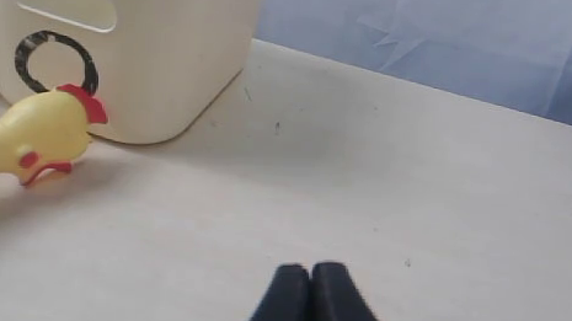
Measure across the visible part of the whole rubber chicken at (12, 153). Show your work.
Physical size ≈ 4.3 cm
Edge pixels: (1, 118), (22, 183)
Apparent size = √((22 − 1)² + (183 − 118)²) = 68 px
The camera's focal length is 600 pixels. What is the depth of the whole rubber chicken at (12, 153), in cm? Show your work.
Distance from the camera = focal length × physical size / apparent size = 600 × 4.3 / 68 = 37.9 cm
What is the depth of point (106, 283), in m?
0.34
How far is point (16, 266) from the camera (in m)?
0.34
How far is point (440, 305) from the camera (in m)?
0.38
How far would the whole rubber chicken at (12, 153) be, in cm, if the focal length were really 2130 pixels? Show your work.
Distance from the camera = focal length × physical size / apparent size = 2130 × 4.3 / 68 = 134.7 cm
